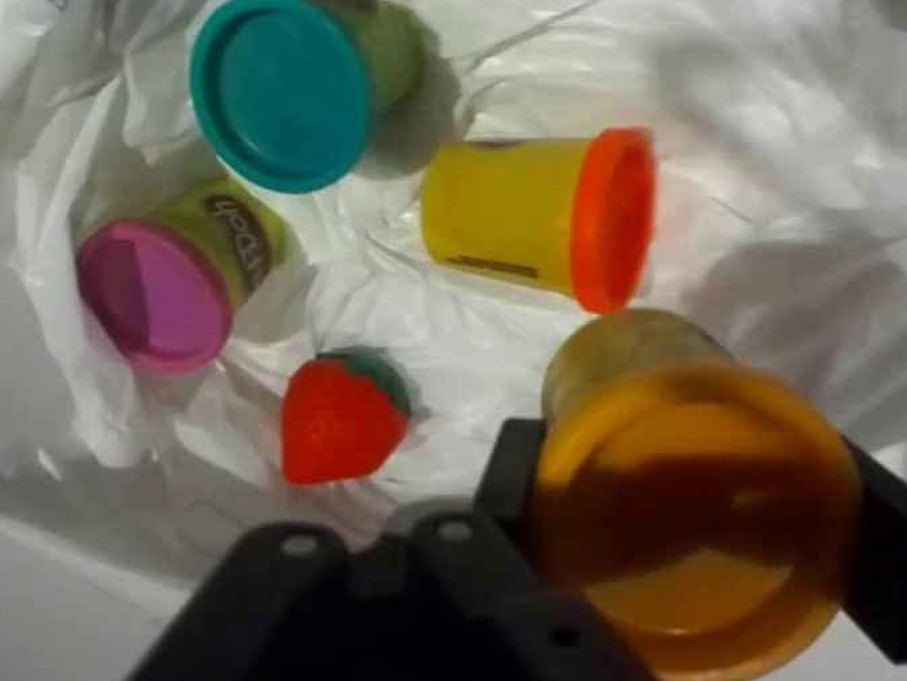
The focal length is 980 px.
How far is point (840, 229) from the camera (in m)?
0.271
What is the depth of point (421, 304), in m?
0.325
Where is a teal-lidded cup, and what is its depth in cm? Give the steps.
Pixel: (307, 62)
Edges: (191, 71), (392, 106)
Size in the image = sqrt((392 - 191)^2 + (106 - 71)^2) = 204 px
Real size: about 5.1 cm
Depth = focal length * real size / size in the image = 980 * 5.1 / 204 = 24.5 cm
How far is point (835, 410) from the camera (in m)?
0.295
